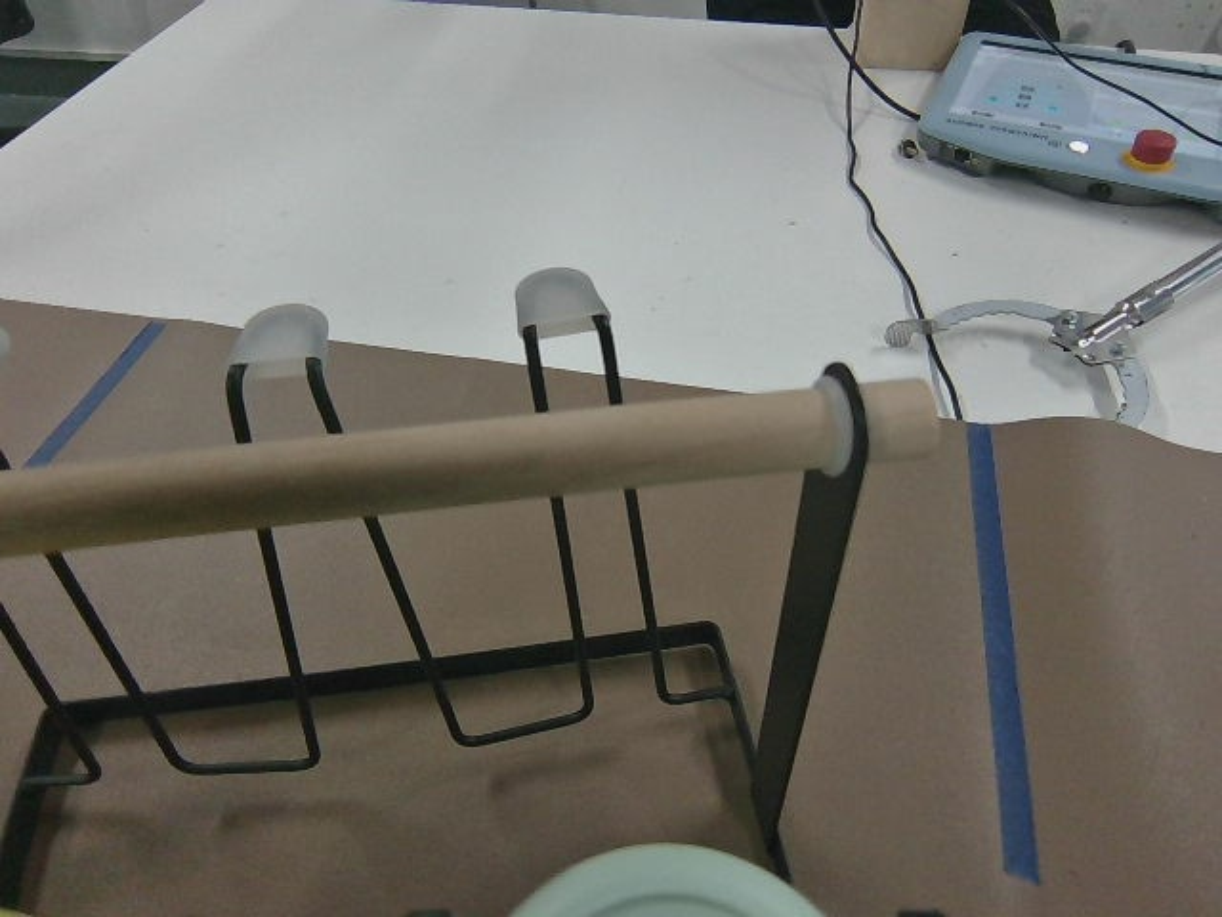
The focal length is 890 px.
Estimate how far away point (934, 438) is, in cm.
14.8
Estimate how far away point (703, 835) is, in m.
0.272
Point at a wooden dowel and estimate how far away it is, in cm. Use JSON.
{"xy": [350, 476], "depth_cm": 14.0}
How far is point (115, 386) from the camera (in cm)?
42.3
